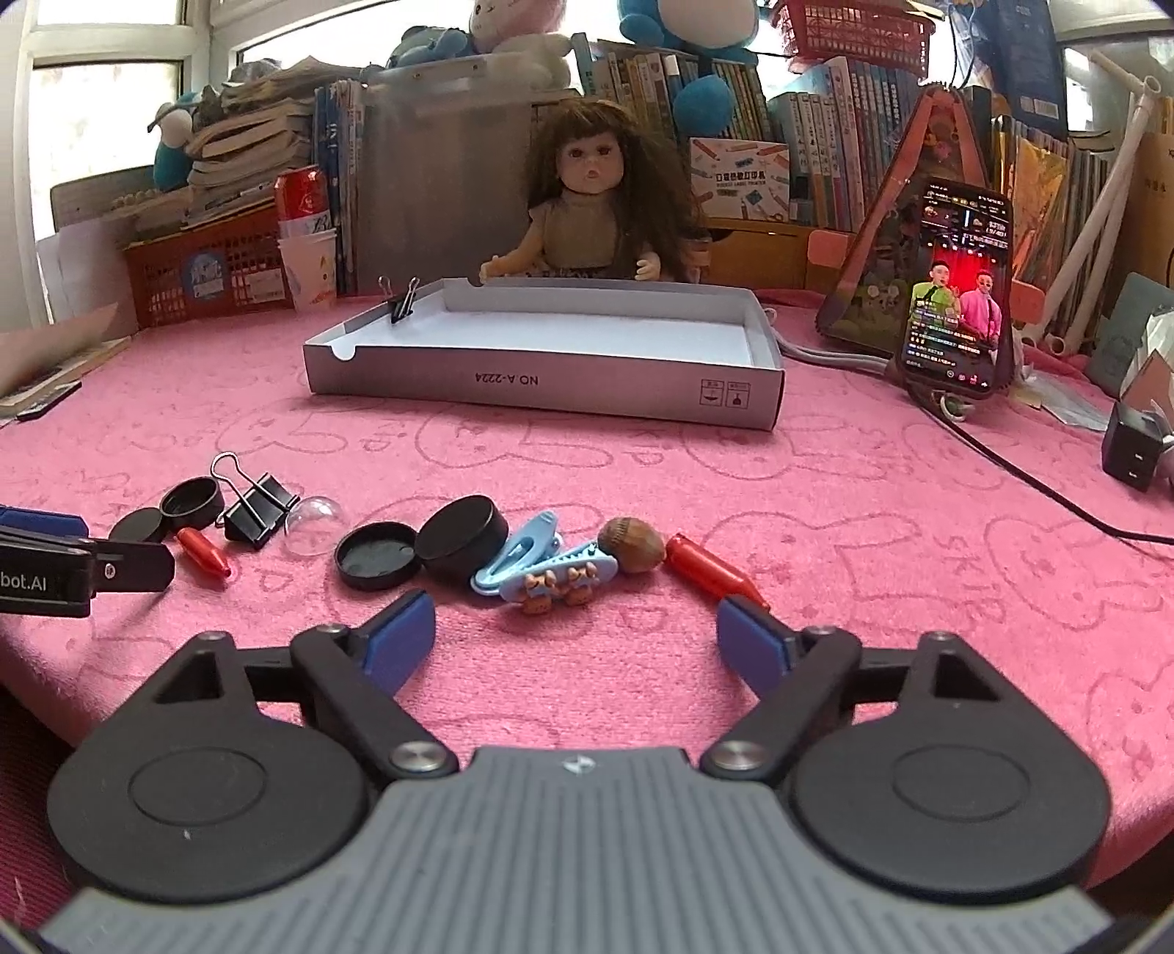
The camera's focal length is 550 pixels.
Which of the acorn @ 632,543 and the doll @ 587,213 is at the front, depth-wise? The acorn
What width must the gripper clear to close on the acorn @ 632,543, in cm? 2.2 cm
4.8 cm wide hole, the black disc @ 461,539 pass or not Yes
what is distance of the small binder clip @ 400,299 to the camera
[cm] 44.7 cm
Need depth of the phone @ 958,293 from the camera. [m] 0.310 m
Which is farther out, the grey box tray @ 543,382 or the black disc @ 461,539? The grey box tray
